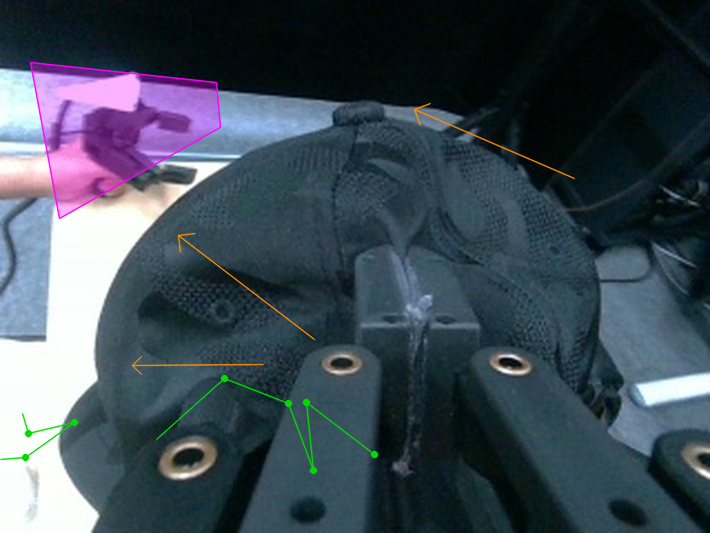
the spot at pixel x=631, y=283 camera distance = 1.8 meters
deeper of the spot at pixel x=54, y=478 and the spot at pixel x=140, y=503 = the spot at pixel x=54, y=478
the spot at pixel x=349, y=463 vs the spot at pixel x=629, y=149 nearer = the spot at pixel x=349, y=463
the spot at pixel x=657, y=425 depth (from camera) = 1.5 meters
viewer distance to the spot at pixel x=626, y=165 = 1.7 meters
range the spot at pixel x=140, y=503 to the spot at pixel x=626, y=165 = 1.9 meters
